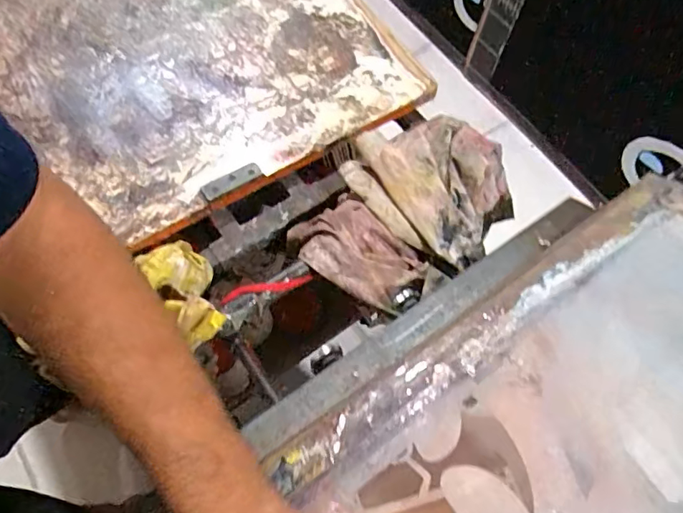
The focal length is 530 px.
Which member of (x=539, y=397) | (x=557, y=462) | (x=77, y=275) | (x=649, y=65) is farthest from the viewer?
(x=649, y=65)

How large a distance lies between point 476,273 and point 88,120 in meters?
0.522

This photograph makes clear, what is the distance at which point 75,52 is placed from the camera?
739 millimetres

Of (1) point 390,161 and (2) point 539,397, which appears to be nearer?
(2) point 539,397

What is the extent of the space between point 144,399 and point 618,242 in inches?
16.65

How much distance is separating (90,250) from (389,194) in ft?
1.134

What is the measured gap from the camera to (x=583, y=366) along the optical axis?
40.9 centimetres

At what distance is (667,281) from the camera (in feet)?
1.442

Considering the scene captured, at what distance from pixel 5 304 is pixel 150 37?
55.3 centimetres

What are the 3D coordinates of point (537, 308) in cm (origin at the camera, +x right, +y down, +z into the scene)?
(17.3, 4.6, 46.1)

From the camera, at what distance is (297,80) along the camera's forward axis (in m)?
0.720

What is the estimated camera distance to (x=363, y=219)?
0.583 meters

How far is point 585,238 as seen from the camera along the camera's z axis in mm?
504

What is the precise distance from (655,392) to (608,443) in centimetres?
5.6

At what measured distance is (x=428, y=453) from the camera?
0.397 meters

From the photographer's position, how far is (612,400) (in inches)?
15.10

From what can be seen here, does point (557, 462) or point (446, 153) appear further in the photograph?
point (446, 153)

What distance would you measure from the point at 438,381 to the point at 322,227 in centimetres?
22.9

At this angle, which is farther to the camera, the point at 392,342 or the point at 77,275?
the point at 392,342

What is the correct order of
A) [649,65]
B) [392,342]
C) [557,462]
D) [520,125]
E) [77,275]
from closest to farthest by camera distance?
[77,275]
[557,462]
[392,342]
[649,65]
[520,125]

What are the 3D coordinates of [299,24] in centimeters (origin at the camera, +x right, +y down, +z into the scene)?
(-5.8, -32.9, 75.5)

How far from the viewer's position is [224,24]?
2.489ft

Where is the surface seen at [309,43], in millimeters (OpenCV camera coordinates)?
(-45, -298, 746)
